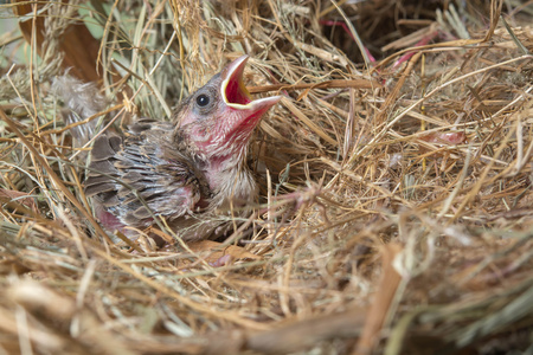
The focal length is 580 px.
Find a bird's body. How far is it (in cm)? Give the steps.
Position in the image: (180, 163)
Opposite edges: (102, 220), (277, 97)
Span in pixels = √((277 − 102)² + (220 − 97)²) = 214 px
Physical span ≈ 7.3 cm
Distance = focal length × physical span / span in pixels = 580 × 7.3 / 214 = 19.8 cm
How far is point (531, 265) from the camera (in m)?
0.13
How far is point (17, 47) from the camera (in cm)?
25.0
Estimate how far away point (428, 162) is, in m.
0.19
